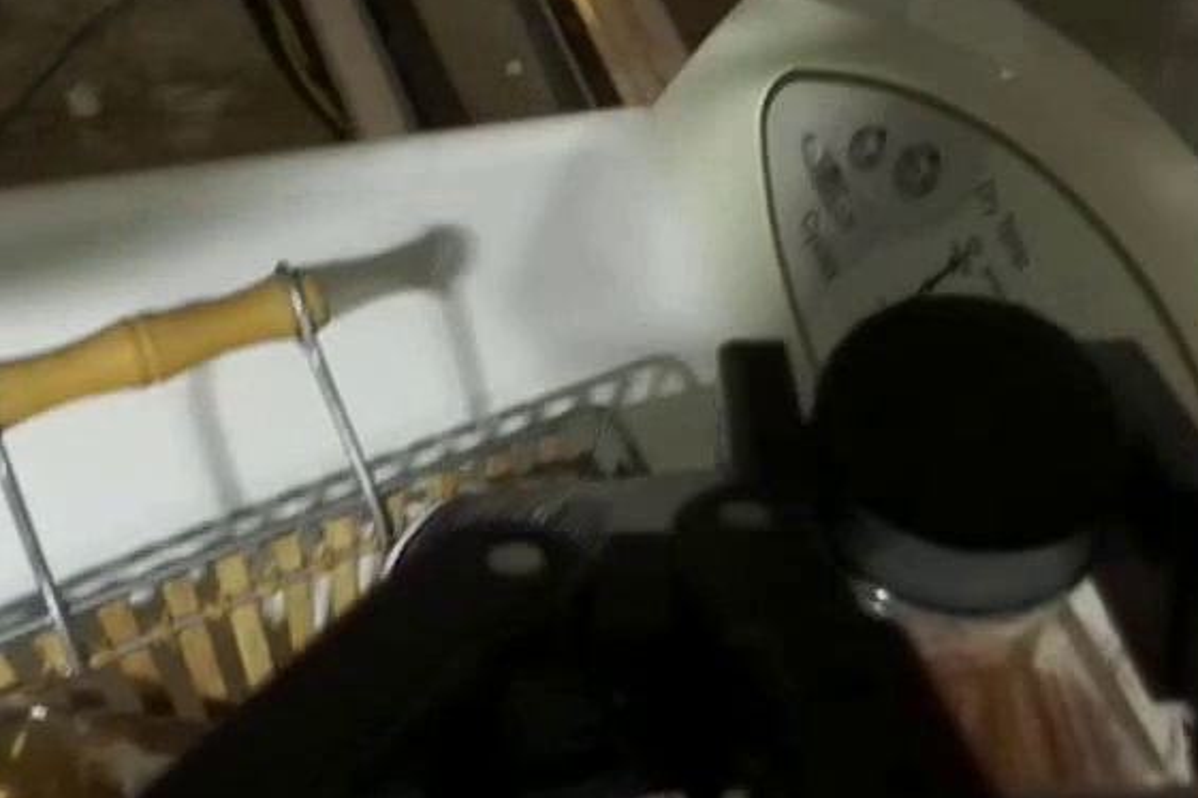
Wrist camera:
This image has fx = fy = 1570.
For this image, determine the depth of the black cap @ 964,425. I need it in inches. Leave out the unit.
5.6
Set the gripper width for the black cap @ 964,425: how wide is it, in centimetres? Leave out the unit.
2.8
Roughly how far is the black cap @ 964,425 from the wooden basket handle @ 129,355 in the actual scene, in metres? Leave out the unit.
0.329
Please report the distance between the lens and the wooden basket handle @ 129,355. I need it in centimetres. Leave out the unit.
42.3
